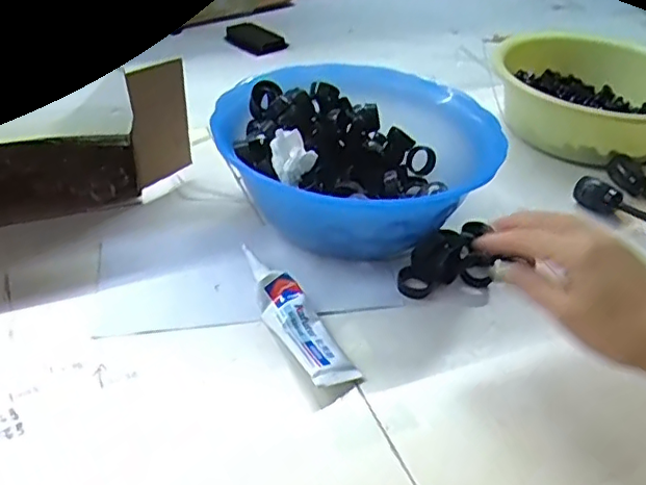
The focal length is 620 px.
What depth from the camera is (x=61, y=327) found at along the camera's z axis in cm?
45.9

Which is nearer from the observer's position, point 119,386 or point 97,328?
point 119,386

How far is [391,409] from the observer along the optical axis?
0.411 m

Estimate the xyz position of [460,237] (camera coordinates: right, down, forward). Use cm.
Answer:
(11.8, -0.4, 53.3)

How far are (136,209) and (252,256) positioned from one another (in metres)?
0.144

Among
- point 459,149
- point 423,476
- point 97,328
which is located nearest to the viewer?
point 423,476

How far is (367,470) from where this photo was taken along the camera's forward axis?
378 millimetres

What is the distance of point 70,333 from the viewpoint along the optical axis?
0.456 meters

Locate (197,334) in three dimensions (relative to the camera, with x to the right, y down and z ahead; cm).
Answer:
(-9.3, 6.8, 45.9)

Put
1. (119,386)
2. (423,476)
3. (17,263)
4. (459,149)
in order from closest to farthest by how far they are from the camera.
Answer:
(423,476)
(119,386)
(17,263)
(459,149)

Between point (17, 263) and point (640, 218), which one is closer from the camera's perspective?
point (17, 263)

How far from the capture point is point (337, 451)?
1.277ft

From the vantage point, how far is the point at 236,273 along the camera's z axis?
49.8cm

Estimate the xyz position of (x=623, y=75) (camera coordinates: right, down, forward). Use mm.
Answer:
(389, -216, 807)

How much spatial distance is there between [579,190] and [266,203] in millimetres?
334

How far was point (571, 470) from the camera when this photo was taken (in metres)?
0.379

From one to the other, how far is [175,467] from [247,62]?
619 mm

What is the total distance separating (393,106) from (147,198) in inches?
10.05

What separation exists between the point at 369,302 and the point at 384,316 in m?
0.019

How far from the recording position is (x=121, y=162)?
0.609 metres

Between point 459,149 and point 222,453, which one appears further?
point 459,149

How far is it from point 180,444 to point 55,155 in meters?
0.354

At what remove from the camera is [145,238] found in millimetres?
538
